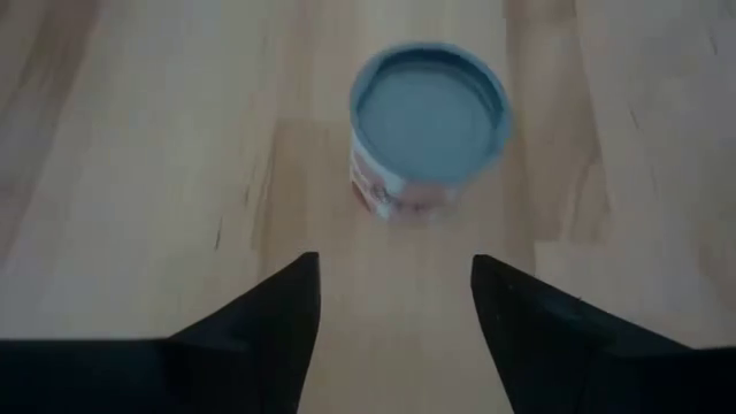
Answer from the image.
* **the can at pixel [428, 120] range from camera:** 150mm
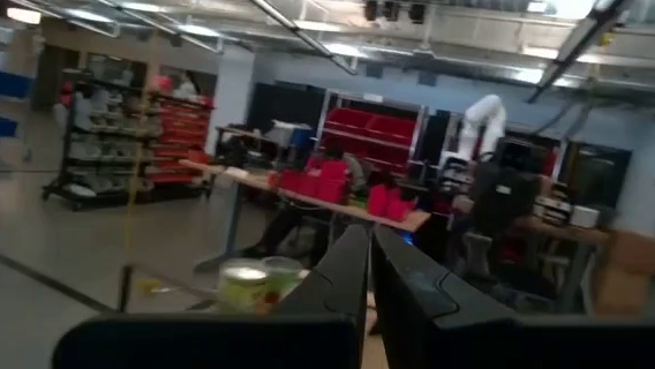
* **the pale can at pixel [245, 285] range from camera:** 497mm
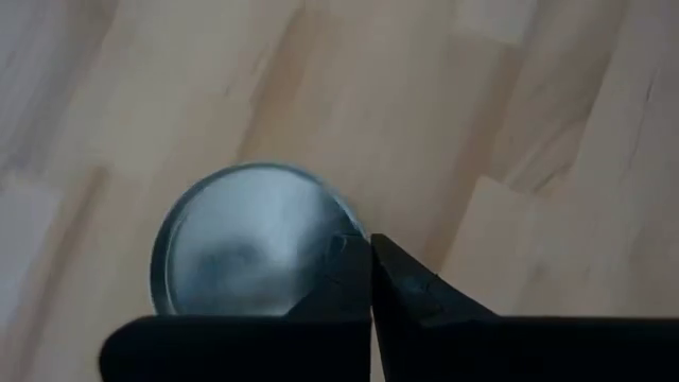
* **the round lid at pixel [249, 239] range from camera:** 115mm
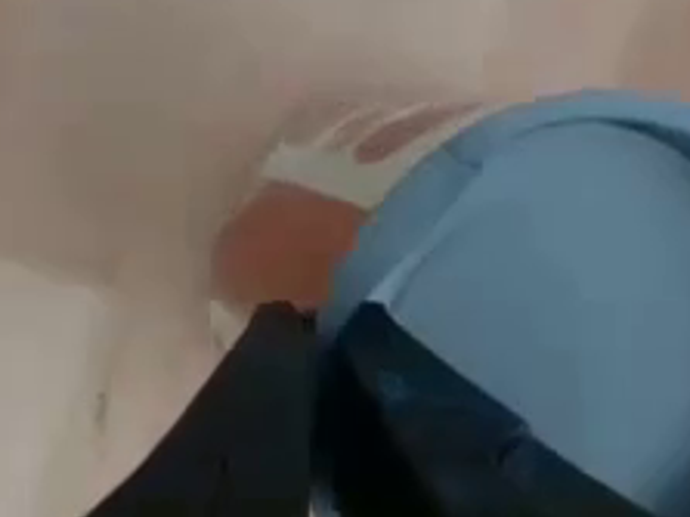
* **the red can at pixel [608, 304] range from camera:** 124mm
